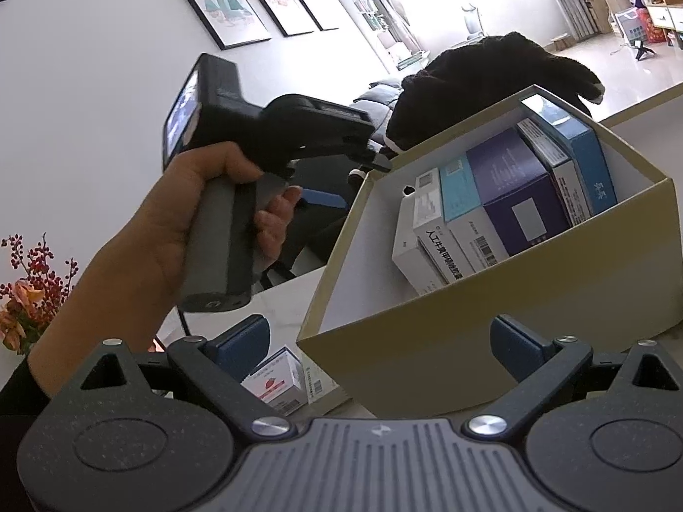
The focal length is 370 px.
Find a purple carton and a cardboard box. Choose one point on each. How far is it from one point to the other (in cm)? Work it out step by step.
Purple carton: pixel (520, 200), depth ≈ 29.4 cm
Cardboard box: pixel (465, 216), depth ≈ 32.1 cm
Gap in the image plane ≈ 4.4 cm
Depth gap = 32.1 − 29.4 = 2.7 cm
Distance = √(gap in the image plane² + depth gap²) = √(4.4² + 2.7²) = 5.2 cm
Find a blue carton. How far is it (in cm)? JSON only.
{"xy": [575, 136], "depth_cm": 24.4}
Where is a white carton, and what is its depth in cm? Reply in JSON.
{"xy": [276, 383], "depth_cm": 35.1}
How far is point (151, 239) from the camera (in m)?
0.17
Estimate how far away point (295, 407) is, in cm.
34.2
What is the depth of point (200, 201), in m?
0.18
